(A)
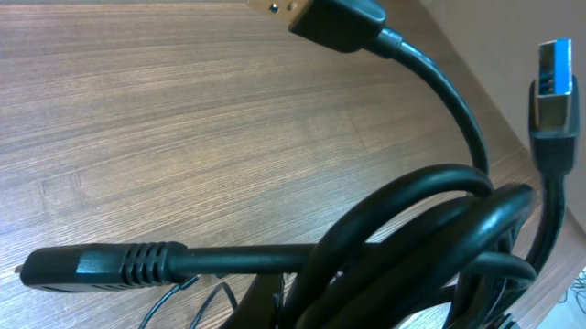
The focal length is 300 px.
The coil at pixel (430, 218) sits 7.1 cm from the camera.
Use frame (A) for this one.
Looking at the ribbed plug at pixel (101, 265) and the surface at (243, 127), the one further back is the surface at (243, 127).
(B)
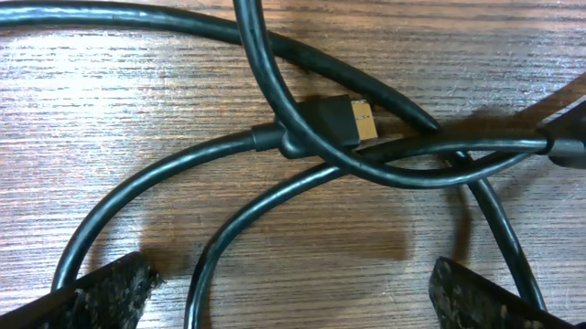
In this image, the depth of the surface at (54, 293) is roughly 6.4 cm.
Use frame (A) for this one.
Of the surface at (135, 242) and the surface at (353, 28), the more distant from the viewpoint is the surface at (135, 242).
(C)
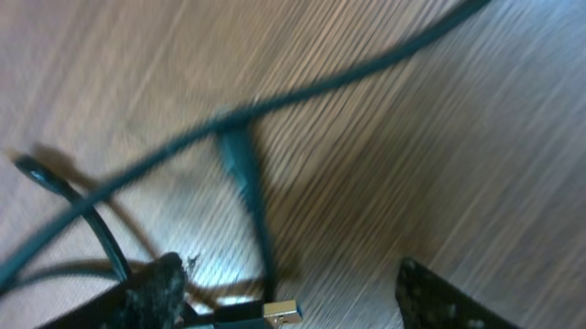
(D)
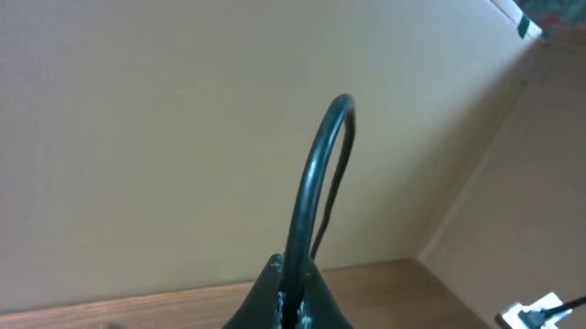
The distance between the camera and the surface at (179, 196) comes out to 50.4 cm.
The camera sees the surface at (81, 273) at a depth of 48.8 cm.
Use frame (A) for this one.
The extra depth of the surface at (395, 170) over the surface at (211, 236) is 16.7 cm.
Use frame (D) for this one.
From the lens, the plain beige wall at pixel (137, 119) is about 41.4 cm away.
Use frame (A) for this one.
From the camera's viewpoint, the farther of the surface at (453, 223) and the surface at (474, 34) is the surface at (474, 34).
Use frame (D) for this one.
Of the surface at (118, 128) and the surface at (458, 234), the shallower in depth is the surface at (118, 128).
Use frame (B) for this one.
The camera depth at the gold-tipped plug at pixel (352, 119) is 8.2 cm.
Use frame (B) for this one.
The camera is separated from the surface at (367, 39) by 8.6 cm.
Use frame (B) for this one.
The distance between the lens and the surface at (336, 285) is 10.6 cm.
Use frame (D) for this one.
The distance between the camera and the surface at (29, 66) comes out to 33.4 cm.
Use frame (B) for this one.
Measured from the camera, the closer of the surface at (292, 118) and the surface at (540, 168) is the surface at (292, 118).
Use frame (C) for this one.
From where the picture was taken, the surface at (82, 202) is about 15.3 cm away.
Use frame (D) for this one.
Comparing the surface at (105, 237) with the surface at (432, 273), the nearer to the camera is the surface at (105, 237).
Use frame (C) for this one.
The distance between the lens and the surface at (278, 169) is 12.8 cm.
